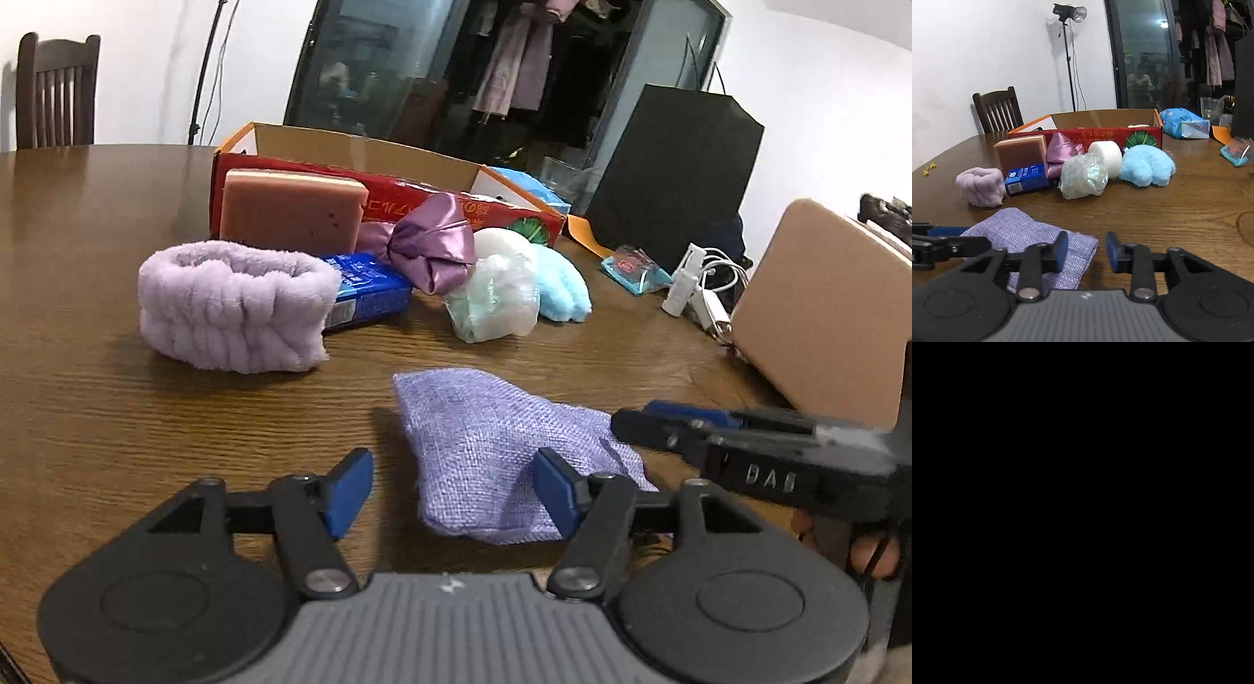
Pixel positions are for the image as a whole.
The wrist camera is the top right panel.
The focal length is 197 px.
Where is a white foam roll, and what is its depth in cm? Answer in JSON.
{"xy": [1107, 155], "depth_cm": 27.6}
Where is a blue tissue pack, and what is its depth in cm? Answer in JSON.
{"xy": [1026, 179], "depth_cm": 29.6}
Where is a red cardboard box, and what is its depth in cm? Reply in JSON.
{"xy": [1105, 131], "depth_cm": 34.5}
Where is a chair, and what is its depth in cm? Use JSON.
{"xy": [997, 110], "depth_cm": 104.0}
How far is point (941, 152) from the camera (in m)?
0.742
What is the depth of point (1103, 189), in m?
0.264
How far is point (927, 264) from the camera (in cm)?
9.6
